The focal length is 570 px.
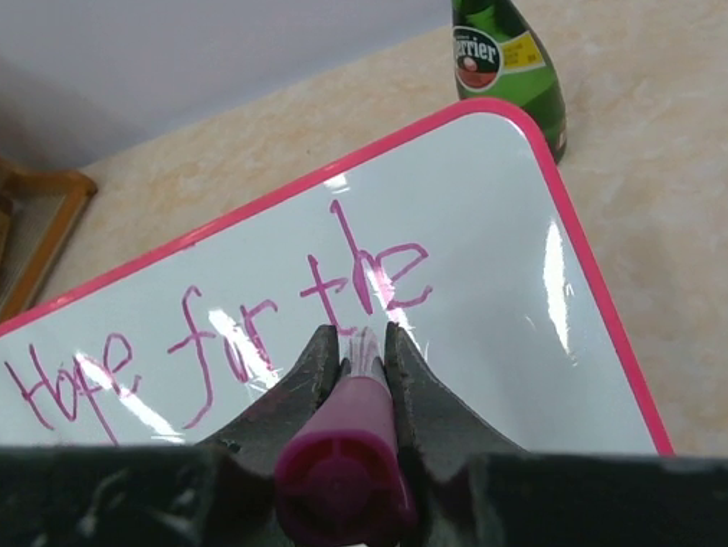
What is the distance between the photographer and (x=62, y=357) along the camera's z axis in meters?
0.287

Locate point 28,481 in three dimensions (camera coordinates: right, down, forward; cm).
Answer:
(-2.2, 1.3, 3.7)

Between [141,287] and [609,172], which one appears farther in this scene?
[609,172]

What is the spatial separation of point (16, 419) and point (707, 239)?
415 millimetres

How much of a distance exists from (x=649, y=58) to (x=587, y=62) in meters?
0.048

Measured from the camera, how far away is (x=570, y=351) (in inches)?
8.64

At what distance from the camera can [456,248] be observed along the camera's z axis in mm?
227

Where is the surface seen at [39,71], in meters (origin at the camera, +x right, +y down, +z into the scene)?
(-0.375, -0.234, 0.652)

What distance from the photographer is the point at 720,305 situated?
0.327m

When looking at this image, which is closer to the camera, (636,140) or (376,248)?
(376,248)

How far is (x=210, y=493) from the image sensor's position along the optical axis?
0.036m

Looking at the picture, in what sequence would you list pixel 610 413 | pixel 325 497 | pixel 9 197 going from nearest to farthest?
pixel 325 497 < pixel 610 413 < pixel 9 197

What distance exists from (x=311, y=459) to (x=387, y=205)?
0.175 metres

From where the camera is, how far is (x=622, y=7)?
474mm

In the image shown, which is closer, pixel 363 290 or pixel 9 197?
pixel 363 290

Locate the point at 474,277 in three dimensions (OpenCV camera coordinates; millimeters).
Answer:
(45, 1, 227)

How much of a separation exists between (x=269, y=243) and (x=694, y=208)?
0.285m

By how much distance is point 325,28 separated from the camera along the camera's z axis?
0.597m

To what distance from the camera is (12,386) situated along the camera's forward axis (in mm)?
298

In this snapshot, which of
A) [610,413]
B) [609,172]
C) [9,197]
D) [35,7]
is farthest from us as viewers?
[9,197]

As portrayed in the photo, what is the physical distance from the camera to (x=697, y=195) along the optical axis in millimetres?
365

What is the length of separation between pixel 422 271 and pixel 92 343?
169 millimetres

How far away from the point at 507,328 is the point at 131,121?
0.646m
